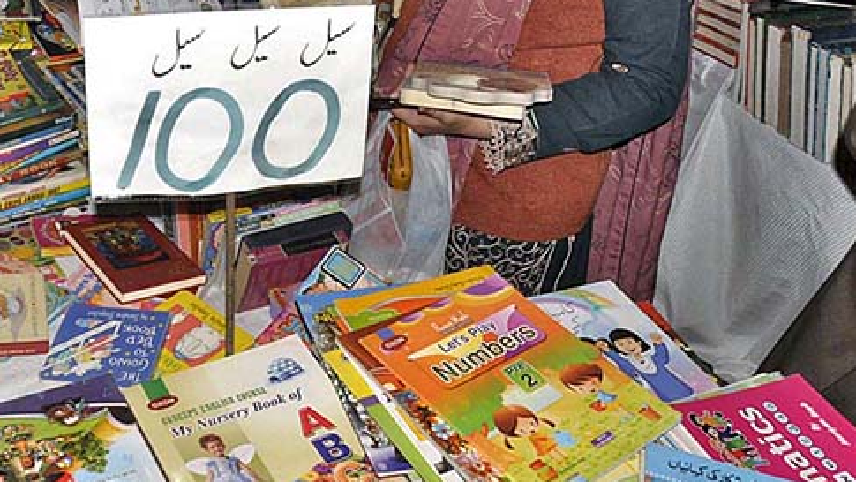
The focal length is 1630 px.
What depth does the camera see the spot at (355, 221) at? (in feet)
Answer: Somewhere near 7.8 ft.
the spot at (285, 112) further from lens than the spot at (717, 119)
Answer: no
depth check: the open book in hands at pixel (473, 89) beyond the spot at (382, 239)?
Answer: no
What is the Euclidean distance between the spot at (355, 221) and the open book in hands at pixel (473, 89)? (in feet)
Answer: ~1.5 ft
